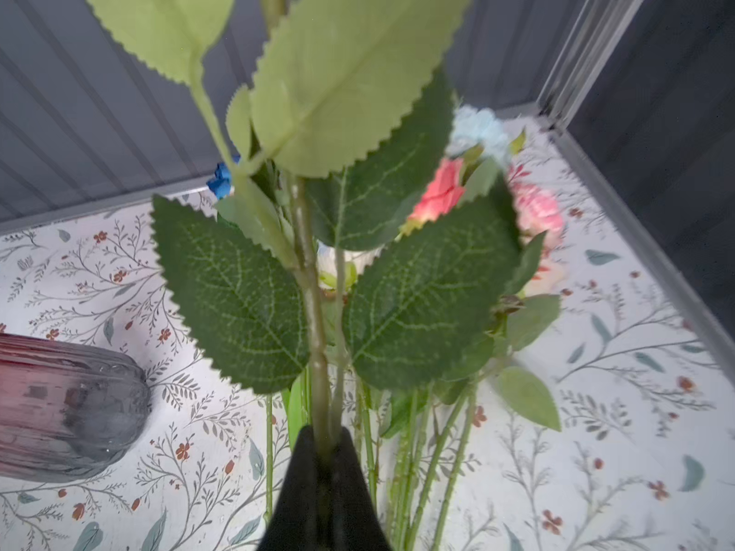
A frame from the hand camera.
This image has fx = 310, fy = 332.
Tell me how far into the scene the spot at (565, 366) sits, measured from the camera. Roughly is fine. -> roughly 306 mm
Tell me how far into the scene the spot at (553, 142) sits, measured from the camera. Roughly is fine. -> roughly 432 mm
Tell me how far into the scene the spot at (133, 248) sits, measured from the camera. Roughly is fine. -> roughly 359 mm
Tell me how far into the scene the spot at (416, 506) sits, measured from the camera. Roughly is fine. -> roughly 254 mm
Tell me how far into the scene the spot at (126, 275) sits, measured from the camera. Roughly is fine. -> roughly 342 mm
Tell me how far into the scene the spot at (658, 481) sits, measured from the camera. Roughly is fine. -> roughly 270 mm
